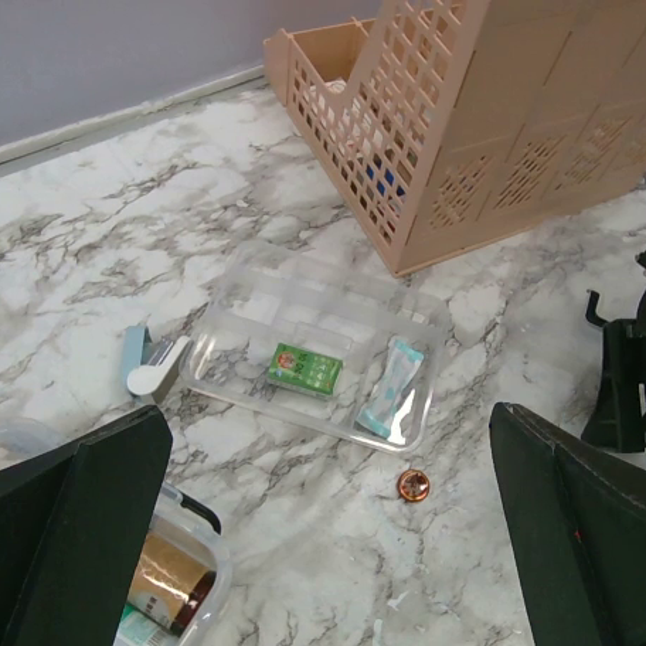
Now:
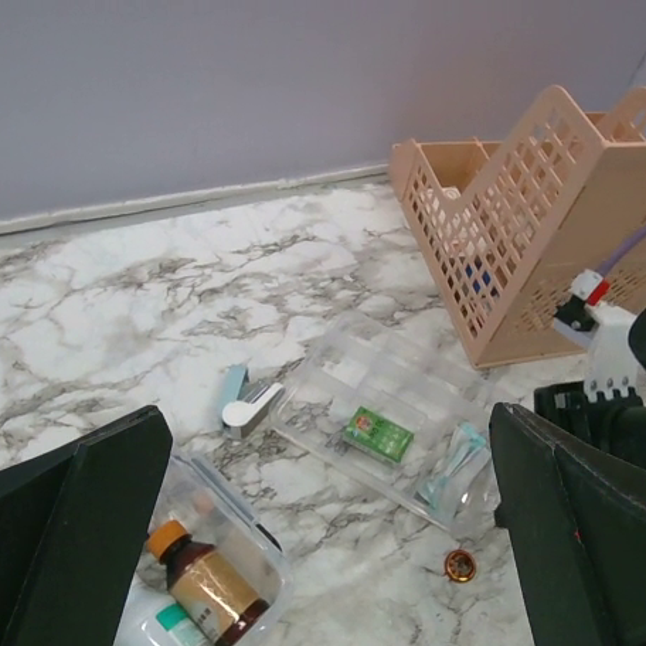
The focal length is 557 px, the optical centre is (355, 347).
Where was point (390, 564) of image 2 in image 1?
[341, 500]
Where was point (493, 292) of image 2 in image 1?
[399, 191]
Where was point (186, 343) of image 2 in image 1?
[71, 312]
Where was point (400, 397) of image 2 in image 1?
[320, 324]
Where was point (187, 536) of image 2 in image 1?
hidden
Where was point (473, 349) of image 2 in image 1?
[390, 256]
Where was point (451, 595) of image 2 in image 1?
[409, 517]
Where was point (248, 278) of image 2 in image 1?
[129, 224]
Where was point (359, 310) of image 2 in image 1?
[260, 238]
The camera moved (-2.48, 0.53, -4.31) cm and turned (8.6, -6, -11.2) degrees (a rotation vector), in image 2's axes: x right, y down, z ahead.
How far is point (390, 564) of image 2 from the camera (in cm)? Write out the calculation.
Match in image 1: (341, 500)
Lens distortion: small
Corrected for the turn = (341, 500) rotated by (-8.6, 6, 11.2) degrees = (360, 594)
Parallax in x = 360 - 390 = -30 px
Pixels from centre = 360 - 355 = 5 px
Depth = (focal length * move right - pixels from centre * move ahead) / parallax = (557 * (-2.48) - 5 * (-4.31)) / (-30) = (-1381.36 - (-21.55)) / (-30) = -1359.81 / (-30) = 45.3 cm
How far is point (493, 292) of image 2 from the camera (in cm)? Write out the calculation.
Match in image 1: (399, 191)
Lens distortion: small
Corrected for the turn = (399, 191) rotated by (-8.6, 6, 11.2) degrees = (477, 293)
Parallax in x = 477 - 493 = -16 px
Pixels from centre = 477 - 355 = 122 px
Depth = (focal length * move right - pixels from centre * move ahead) / parallax = (557 * (-2.48) - 122 * (-4.31)) / (-16) = (-1381.36 - (-525.82)) / (-16) = -855.54 / (-16) = 53.5 cm
